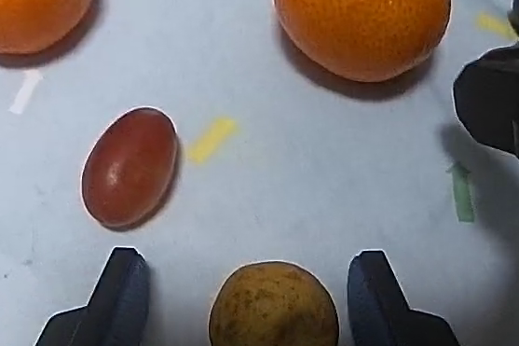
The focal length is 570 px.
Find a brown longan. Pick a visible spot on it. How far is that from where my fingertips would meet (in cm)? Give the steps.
Where the fingertips would meet: at (244, 269), depth: about 13.1 cm
Brown longan: at (273, 327), depth: about 10.0 cm
Forward = object depth - fingertip depth = 10.0 - 13.1 = -3.1 cm
Right of the fingertips: about 0.5 cm
Down from the fingertips: about 0.3 cm
Distance = sqrt(forward^2 + right^2 + down^2) = sqrt((-3.1)^2 + 0.5^2 + 0.3^2) = 3.2 cm
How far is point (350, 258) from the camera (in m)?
0.128
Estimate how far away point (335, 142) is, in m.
0.142
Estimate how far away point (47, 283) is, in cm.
12.3
